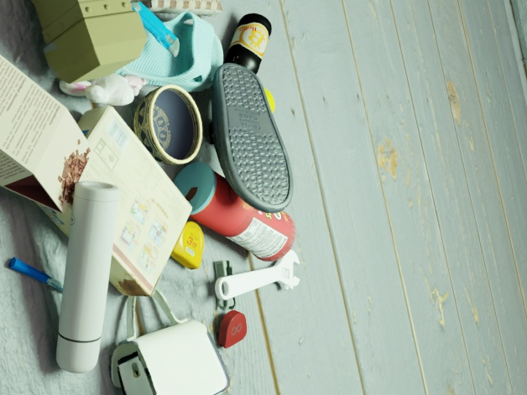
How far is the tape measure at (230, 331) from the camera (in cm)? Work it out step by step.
Opposite edges: (231, 310), (231, 346)
True size ~ 5.6 cm
Size in the image = 346 - 310 = 36 px
Focal length ~ 770 px
Depth = focal length * true size / size in the image = 770 * 5.6 / 36 = 119.8 cm
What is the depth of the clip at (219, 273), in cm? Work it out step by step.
Opposite edges: (222, 260), (226, 310)
True size ~ 7.7 cm
Size in the image = sqrt((226 - 222)**2 + (310 - 260)**2) = 50 px
Depth = focal length * true size / size in the image = 770 * 7.7 / 50 = 118.6 cm
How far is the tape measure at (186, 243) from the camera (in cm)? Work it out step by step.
Opposite edges: (199, 225), (180, 265)
True size ~ 6.4 cm
Size in the image = sqrt((199 - 180)**2 + (265 - 225)**2) = 44 px
Depth = focal length * true size / size in the image = 770 * 6.4 / 44 = 112.0 cm
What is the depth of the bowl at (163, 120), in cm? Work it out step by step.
Opposite edges: (171, 84), (171, 164)
True size ~ 11.4 cm
Size in the image = 164 - 84 = 80 px
Depth = focal length * true size / size in the image = 770 * 11.4 / 80 = 109.7 cm
